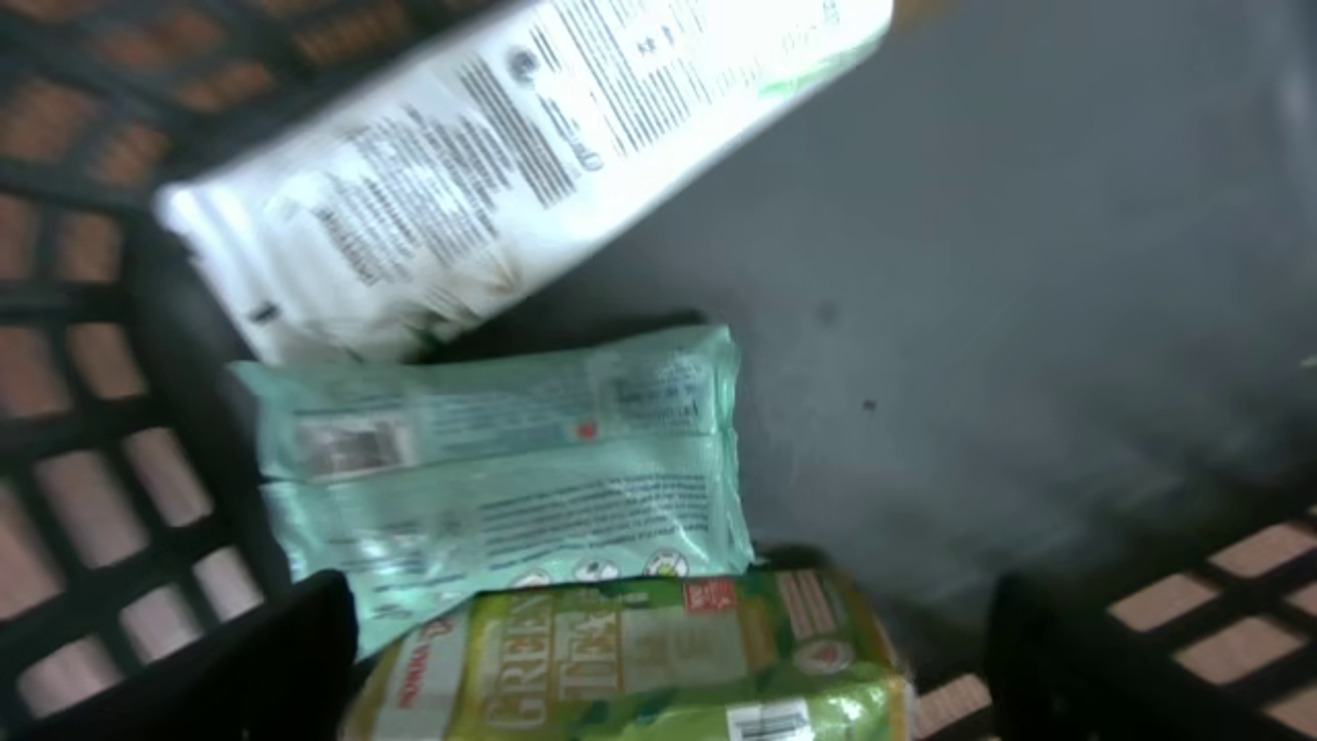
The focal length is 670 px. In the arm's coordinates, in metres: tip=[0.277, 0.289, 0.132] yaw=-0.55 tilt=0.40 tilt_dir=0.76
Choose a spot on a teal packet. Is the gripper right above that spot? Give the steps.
Teal packet: at (519, 472)
Where the gripper would land: (623, 475)
Error right in the image ≈ -0.027 m
Error up in the image ≈ 0.001 m
Image right, in the arm's axes = (cos(yaw), sin(yaw)) = (cos(-0.55), sin(-0.55)) = (0.853, -0.523)
Image up, in the arm's axes = (-sin(yaw), cos(yaw)) = (0.523, 0.853)
Move = error right · image right + error up · image up = -0.027 · (0.853, -0.523) + 0.001 · (0.523, 0.853) = (-0.023, 0.015) m
Goal = tip + move = (0.277, 0.289) + (-0.023, 0.015) = (0.254, 0.304) m
Length of the move = √((-0.023)² + 0.015²) = 0.027 m
Lined up (within 0.02 m)? 0.027 ≥ 0.02, so no
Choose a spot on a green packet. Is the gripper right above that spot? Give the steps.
Green packet: at (748, 657)
Where the gripper would land: (623, 475)
Error right in the image ≈ 0.032 m
Error up in the image ≈ -0.044 m
Image right, in the arm's axes = (cos(yaw), sin(yaw)) = (cos(-0.55), sin(-0.55)) = (0.853, -0.523)
Image up, in the arm's axes = (-sin(yaw), cos(yaw)) = (0.523, 0.853)
Move = error right · image right + error up · image up = 0.032 · (0.853, -0.523) + (-0.044) · (0.523, 0.853) = (0.004, -0.054) m
Goal = tip + move = (0.277, 0.289) + (0.004, -0.054) = (0.281, 0.235) m
Length of the move = √(0.004² + (-0.054)²) = 0.054 m
Lined up (within 0.02 m)? 0.054 ≥ 0.02, so no
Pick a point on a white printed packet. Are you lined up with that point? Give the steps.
White printed packet: at (433, 198)
Where the gripper would land: (623, 475)
Error right in the image ≈ -0.048 m
Error up in the image ≈ 0.072 m
Image right, in the arm's axes = (cos(yaw), sin(yaw)) = (cos(-0.55), sin(-0.55)) = (0.853, -0.523)
Image up, in the arm's axes = (-sin(yaw), cos(yaw)) = (0.523, 0.853)
Move = error right · image right + error up · image up = -0.048 · (0.853, -0.523) + 0.072 · (0.523, 0.853) = (-0.003, 0.087) m
Goal = tip + move = (0.277, 0.289) + (-0.003, 0.087) = (0.274, 0.376) m
Length of the move = √((-0.003)² + 0.087²) = 0.087 m
Lined up (within 0.02 m)? 0.087 ≥ 0.02, so no
